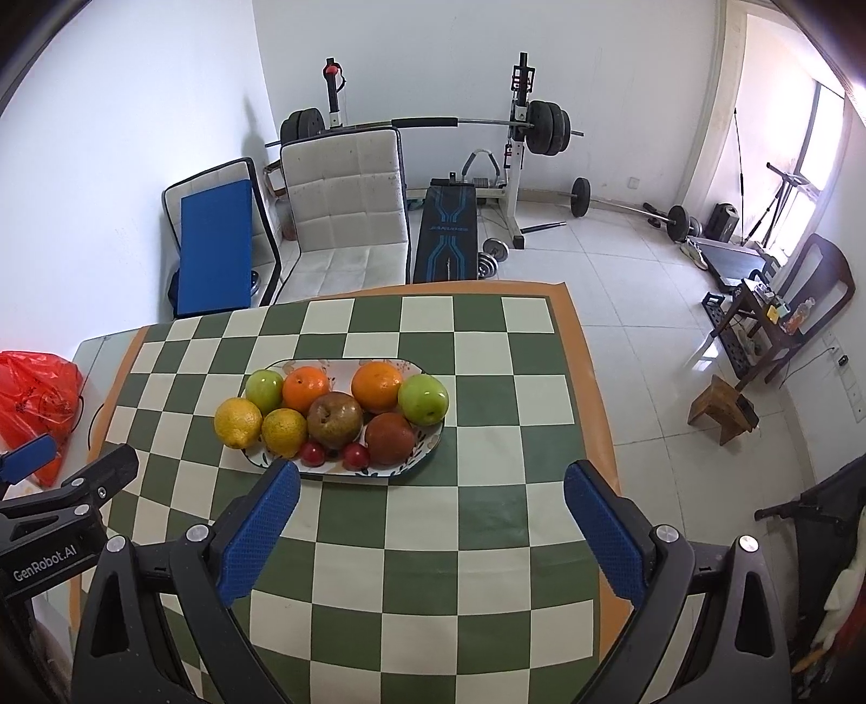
**Question:** If the photo were rotated a quarter turn clockwise, would the lemon at [238, 416] end up nearer the bottom or top?
**Answer:** top

**Question:** Which would a vertical shutter slit moving right-to-left across the frame expose last, the green fruit at [422, 397] or the lemon at [238, 416]?
**Answer:** the lemon

